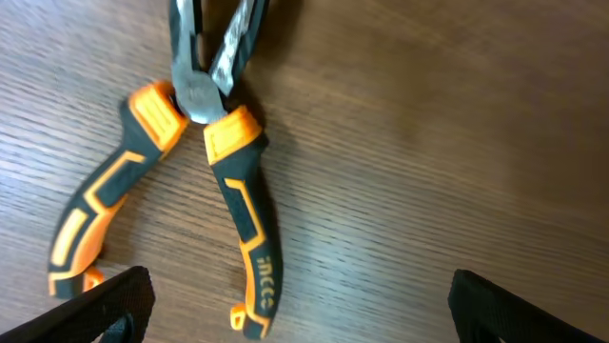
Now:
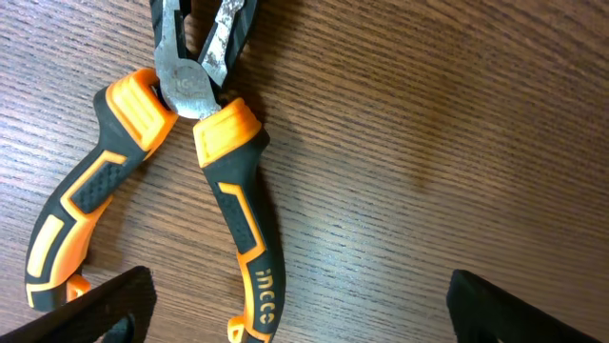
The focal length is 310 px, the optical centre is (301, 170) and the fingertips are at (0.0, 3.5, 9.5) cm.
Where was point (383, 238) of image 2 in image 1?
[370, 231]
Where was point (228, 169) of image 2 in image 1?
[233, 166]
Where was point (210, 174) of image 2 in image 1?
[218, 171]
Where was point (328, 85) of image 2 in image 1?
[320, 94]
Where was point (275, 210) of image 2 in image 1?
[274, 205]
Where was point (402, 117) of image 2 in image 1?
[385, 122]
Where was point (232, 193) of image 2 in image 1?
[236, 188]
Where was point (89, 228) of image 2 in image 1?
[108, 221]
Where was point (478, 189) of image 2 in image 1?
[452, 185]
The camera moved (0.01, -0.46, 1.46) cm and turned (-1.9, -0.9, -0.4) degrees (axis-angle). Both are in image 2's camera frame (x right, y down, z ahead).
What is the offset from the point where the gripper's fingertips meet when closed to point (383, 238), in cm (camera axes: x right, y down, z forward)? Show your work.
Match in image 1: (370, 231)
Lens distortion: small
Corrected for the turn = (370, 231) rotated by (1.9, 0.9, 0.4) degrees = (374, 221)
Parallax in y = 221 − 238 = -17 px
Pixels from centre = 221 − 170 = 51 px
Depth = (focal length × move down − pixels from centre × move ahead) ÷ parallax = (310 × (-0.46) − 51 × 1.46) ÷ (-17) = (-142.6 − 74.46) ÷ (-17) = -217.06 ÷ (-17) = 12.8 cm
Right of the camera = (x − centre x) × depth ÷ focal length = (383 − 301) × 12.8 ÷ 310 = 3.4 cm
Down from the camera = (y − centre y) × depth ÷ focal length = (238 − 170) × 12.8 ÷ 310 = 2.8 cm
From the fingertips = (right, down, depth) − fingertips = (3.4, 2.8, 12.8) − (0.0, 3.5, 9.5) = (3.4, -0.7, 3.3) cm
If I closed now, would that point be between the fingertips? no
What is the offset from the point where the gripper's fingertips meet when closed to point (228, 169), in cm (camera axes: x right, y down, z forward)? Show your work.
Match in image 1: (233, 166)
Lens distortion: small
Corrected for the turn = (233, 166) rotated by (1.9, 0.9, 0.4) degrees = (238, 155)
Parallax in y = 155 − 169 = -14 px
Pixels from centre = 155 − 170 = -15 px
Depth = (focal length × move down − pixels from centre × move ahead) ÷ parallax = (310 × (-0.46) − (-15) × 1.46) ÷ (-14) = (-142.6 − (-21.9)) ÷ (-14) = -120.7 ÷ (-14) = 8.6 cm
Right of the camera = (x − centre x) × depth ÷ focal length = (228 − 301) × 8.6 ÷ 310 = -2.0 cm
Down from the camera = (y − centre y) × depth ÷ focal length = (169 − 170) × 8.6 ÷ 310 = 0.0 cm
From the fingertips = (right, down, depth) − fingertips = (-2.0, 0.0, 8.6) − (0.0, 3.5, 9.5) = (-2.0, -3.5, -0.9) cm
If I closed now, would that point be between the fingertips? no
